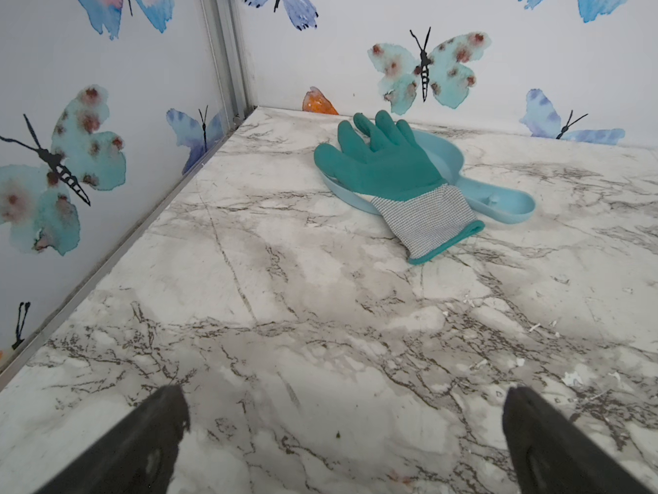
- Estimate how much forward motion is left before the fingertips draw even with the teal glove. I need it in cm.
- 24.9 centimeters
